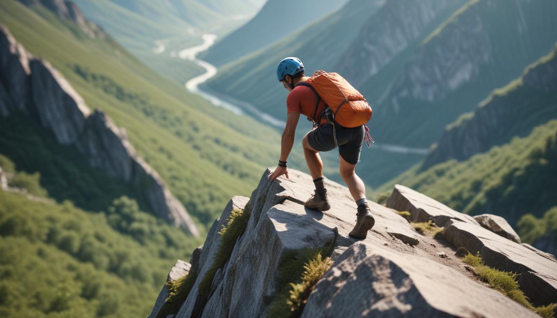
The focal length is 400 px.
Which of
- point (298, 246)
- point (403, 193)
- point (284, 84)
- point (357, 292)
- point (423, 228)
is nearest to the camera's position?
point (357, 292)

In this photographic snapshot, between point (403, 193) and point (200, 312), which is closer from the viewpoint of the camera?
point (200, 312)

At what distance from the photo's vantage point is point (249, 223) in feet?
40.8

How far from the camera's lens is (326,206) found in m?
10.9

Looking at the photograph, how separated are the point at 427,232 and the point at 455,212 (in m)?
3.61

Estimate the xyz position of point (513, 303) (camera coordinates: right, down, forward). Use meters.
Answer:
(3.76, 2.32, 6.32)

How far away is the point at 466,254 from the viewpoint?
39.2ft

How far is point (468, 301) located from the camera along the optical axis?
578 cm

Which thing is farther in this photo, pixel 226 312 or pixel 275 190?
pixel 275 190

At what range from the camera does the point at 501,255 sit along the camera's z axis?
1155cm

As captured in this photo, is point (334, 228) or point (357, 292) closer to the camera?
point (357, 292)

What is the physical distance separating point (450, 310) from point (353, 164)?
545 centimetres

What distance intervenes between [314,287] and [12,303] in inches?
3739

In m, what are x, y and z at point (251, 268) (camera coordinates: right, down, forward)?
(-0.64, 2.60, 9.48)

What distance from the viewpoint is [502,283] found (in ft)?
31.2

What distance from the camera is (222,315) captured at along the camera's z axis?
10037 mm

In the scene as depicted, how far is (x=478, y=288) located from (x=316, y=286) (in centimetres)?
269

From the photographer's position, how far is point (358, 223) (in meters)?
9.63

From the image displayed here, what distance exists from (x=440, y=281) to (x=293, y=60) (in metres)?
6.80

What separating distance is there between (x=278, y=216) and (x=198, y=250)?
7781 mm

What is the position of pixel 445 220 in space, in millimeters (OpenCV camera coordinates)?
(6321, 2329, 14966)

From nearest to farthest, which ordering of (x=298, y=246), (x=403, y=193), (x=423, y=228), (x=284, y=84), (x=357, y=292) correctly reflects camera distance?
(x=357, y=292)
(x=298, y=246)
(x=284, y=84)
(x=423, y=228)
(x=403, y=193)

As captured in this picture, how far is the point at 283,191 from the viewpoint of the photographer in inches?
454
